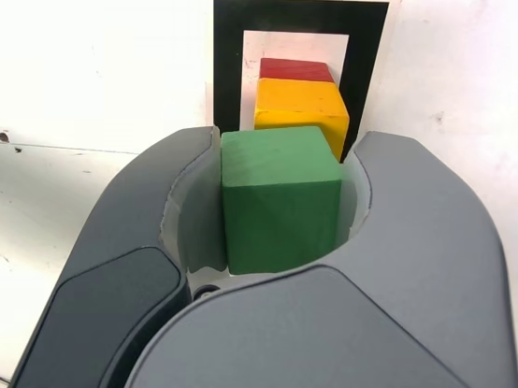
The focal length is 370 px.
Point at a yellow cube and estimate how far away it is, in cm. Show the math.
Location: (286, 102)
Endpoints: (255, 112), (347, 122)
Span in the image = sqrt((347 - 255)**2 + (122 - 112)**2) = 93 px
Real span ~ 3.9 cm
Depth = focal length * real span / span in the image = 370 * 3.9 / 93 = 15.5 cm
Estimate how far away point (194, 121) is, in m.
0.25
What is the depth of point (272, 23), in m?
0.21
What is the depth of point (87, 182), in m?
0.29
